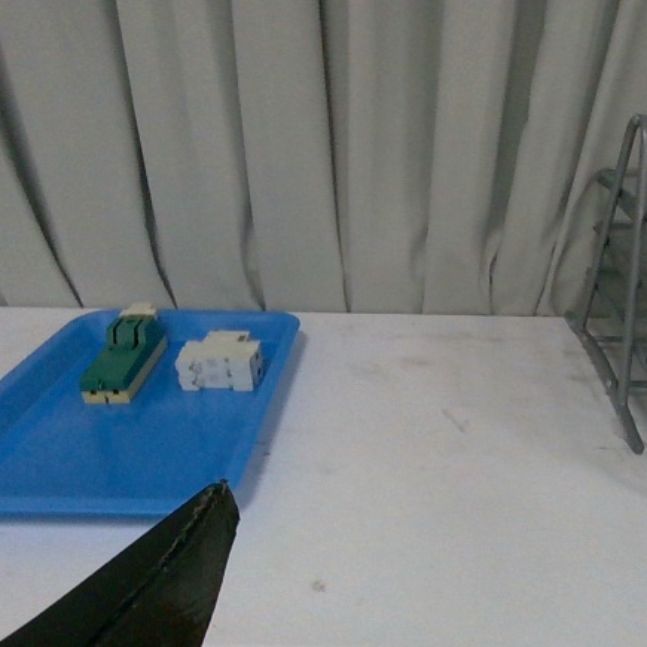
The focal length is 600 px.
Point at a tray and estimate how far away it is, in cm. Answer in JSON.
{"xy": [27, 475], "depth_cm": 48.9}
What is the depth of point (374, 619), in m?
0.38
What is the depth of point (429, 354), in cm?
67.2
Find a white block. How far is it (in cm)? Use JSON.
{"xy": [217, 363], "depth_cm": 58.2}
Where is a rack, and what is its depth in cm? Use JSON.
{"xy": [635, 283], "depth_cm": 52.5}
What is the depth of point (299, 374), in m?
0.63
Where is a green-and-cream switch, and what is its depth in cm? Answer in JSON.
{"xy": [124, 357], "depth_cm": 60.2}
